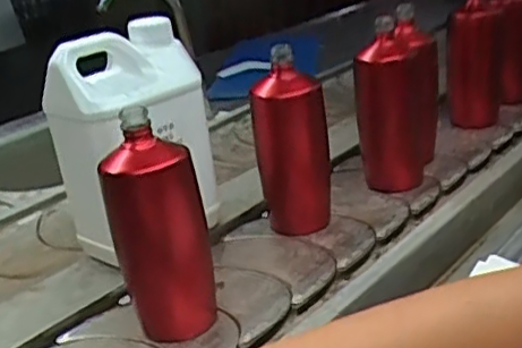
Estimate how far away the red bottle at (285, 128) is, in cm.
81.8
